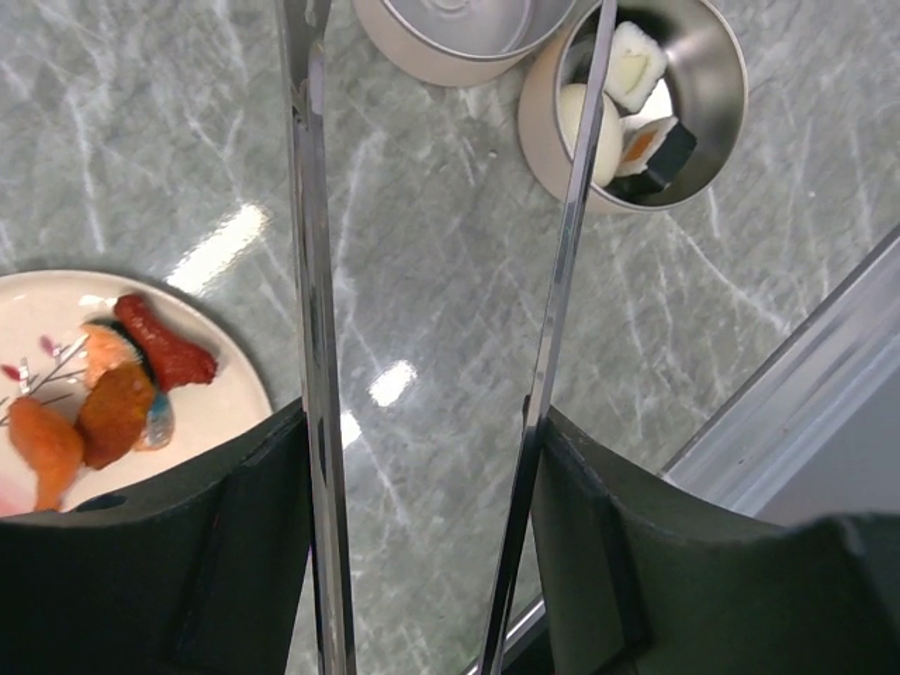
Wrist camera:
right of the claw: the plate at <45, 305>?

no

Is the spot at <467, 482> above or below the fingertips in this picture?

In the picture, the spot at <467, 482> is below the fingertips.

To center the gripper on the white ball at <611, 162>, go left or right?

My answer: right.

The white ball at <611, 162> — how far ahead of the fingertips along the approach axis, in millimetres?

About 198mm, forward only.

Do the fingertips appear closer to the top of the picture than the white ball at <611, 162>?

No.

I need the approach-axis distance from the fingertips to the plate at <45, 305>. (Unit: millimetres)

Approx. 113mm.

